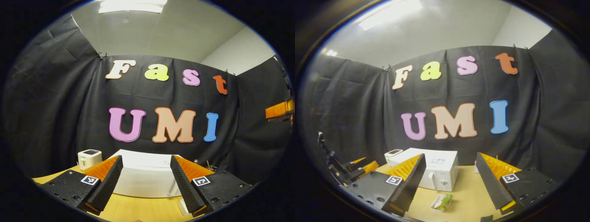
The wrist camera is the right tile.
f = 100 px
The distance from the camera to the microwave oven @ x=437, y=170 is 44 centimeters.
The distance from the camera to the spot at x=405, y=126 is 98 centimeters.
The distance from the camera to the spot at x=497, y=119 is 72 centimeters.
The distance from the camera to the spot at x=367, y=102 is 89 centimeters.
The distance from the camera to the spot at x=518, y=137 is 65 centimeters.
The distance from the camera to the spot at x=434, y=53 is 95 centimeters.
